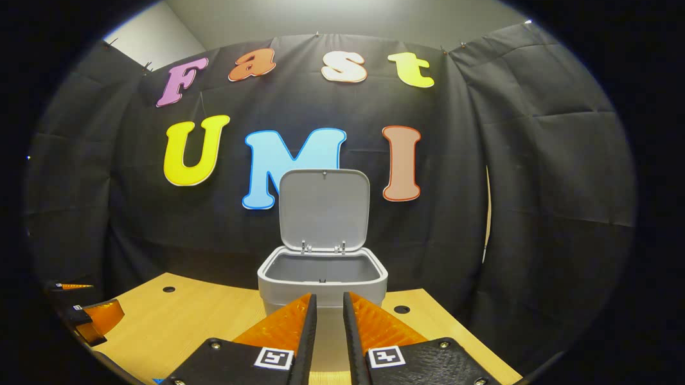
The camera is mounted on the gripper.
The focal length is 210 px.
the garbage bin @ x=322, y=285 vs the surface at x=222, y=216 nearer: the garbage bin @ x=322, y=285
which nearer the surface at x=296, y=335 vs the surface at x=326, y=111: the surface at x=296, y=335
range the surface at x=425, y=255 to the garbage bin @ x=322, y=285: 642 mm
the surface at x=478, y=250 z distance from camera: 666 mm
